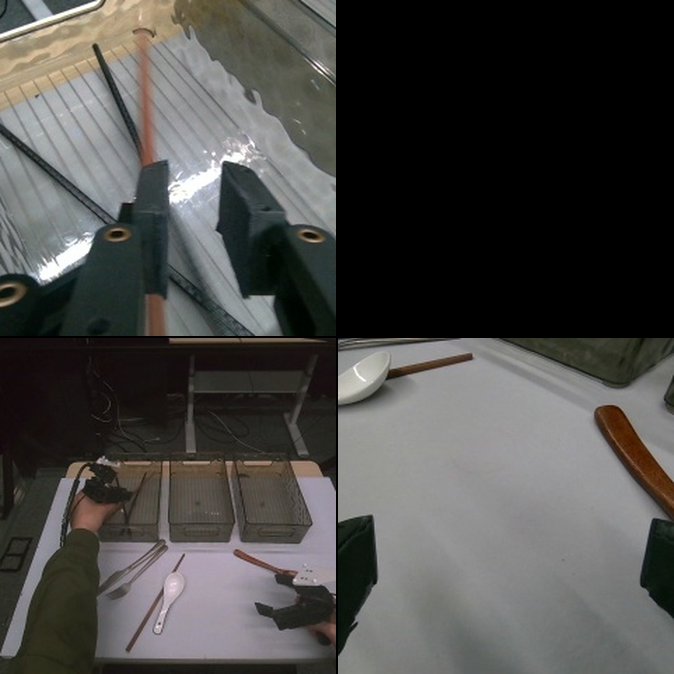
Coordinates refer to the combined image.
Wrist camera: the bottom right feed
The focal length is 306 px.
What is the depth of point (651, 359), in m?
0.20
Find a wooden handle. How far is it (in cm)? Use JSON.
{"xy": [648, 467], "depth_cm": 15.2}
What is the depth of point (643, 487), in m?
0.15
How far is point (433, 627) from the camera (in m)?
0.12
